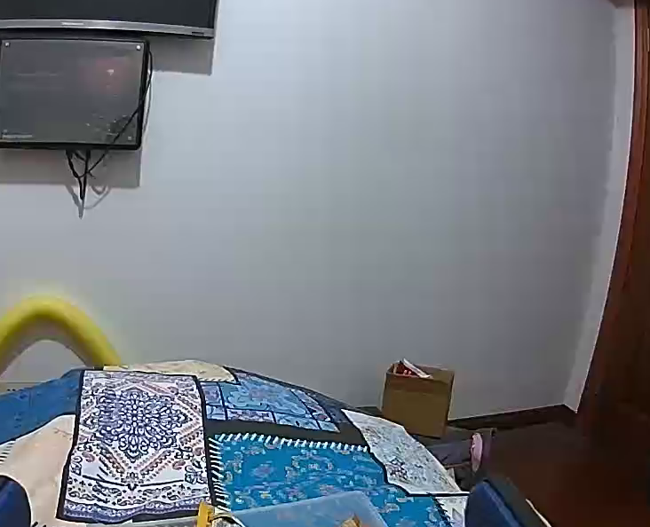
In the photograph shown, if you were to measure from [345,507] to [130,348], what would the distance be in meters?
1.14

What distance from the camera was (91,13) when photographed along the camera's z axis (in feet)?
3.84

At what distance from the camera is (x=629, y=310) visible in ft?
6.54

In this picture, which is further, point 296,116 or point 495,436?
point 495,436

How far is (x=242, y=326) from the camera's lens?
1.58m

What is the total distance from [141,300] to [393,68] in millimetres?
1023

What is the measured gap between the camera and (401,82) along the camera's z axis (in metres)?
1.63

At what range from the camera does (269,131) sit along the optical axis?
1.50 m

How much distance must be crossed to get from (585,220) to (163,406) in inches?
77.06

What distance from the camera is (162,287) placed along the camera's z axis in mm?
1464

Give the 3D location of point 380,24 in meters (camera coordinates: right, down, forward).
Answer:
(0.186, -0.736, 1.566)

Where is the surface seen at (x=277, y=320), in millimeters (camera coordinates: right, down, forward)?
(-141, 171, 1626)

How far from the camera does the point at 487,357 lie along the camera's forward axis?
2.02 m

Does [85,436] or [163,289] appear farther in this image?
[163,289]

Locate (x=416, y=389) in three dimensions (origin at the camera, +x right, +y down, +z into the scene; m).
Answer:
(0.264, 0.351, 1.514)

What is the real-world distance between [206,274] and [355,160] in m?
0.56

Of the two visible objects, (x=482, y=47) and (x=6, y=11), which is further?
(x=482, y=47)

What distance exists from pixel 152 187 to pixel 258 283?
415 millimetres

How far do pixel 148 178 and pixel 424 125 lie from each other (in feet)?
2.83

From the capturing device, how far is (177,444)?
2.000 feet

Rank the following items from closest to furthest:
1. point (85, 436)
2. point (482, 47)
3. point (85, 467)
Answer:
1. point (85, 467)
2. point (85, 436)
3. point (482, 47)

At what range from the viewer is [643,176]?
1945mm

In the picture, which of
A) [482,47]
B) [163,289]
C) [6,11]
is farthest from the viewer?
[482,47]
